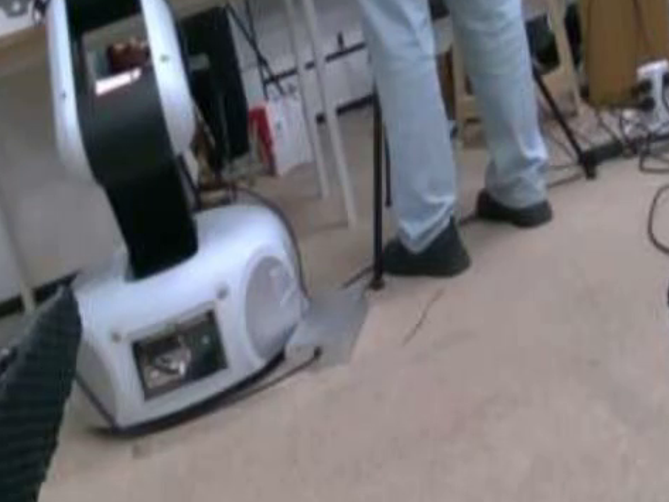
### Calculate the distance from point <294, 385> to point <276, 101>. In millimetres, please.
about 1531 mm

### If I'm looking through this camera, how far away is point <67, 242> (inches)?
about 85.2 in

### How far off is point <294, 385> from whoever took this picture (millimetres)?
about 1203 mm

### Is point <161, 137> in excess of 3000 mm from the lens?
nope

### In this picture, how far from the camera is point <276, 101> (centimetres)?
about 260.4 cm

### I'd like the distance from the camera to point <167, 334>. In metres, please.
about 1.225 m

